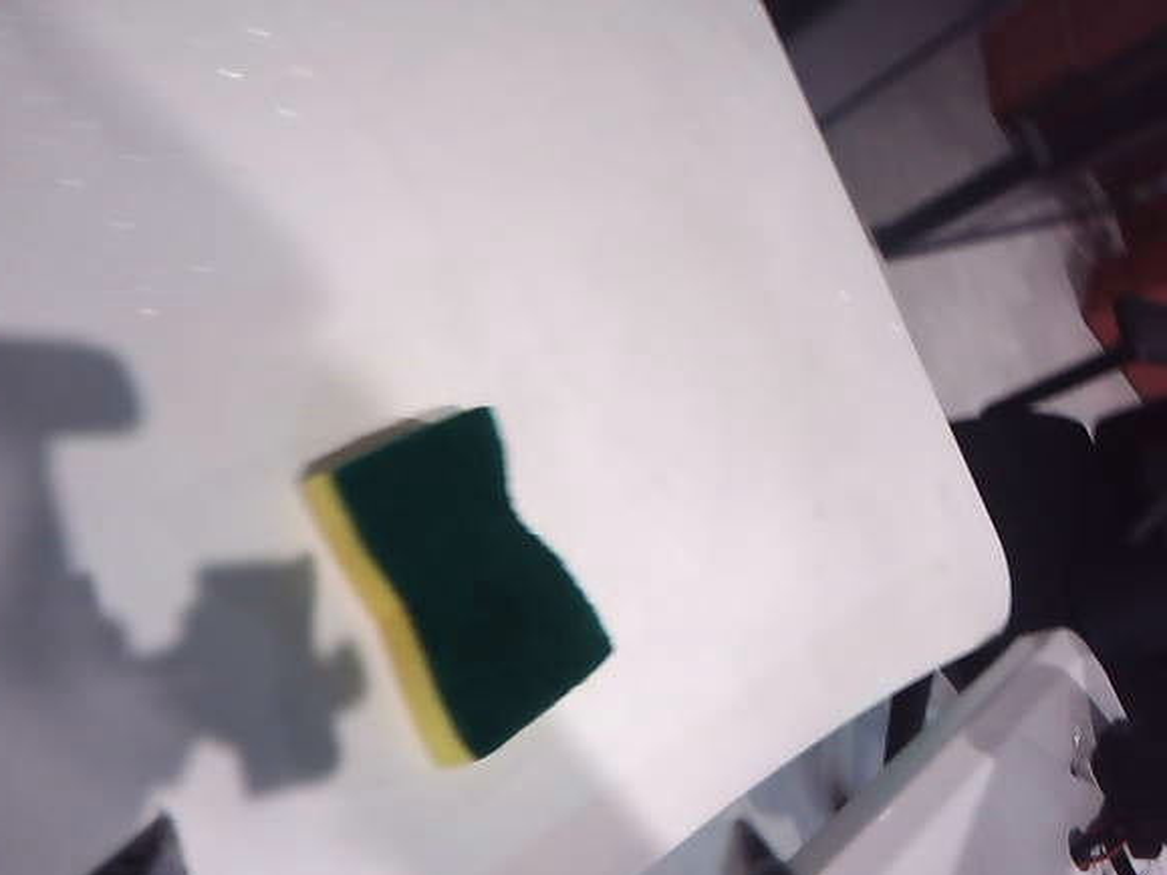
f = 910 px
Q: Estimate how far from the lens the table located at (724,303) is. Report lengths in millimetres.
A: Approx. 457 millimetres.
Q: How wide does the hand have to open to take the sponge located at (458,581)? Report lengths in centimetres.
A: Approx. 6.4 centimetres.
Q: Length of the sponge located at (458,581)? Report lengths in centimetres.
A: Approx. 11.2 centimetres.
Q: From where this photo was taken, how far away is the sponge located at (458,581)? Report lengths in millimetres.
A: Approx. 298 millimetres.
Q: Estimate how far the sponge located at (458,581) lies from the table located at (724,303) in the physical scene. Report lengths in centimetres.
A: Approx. 23.3 centimetres.
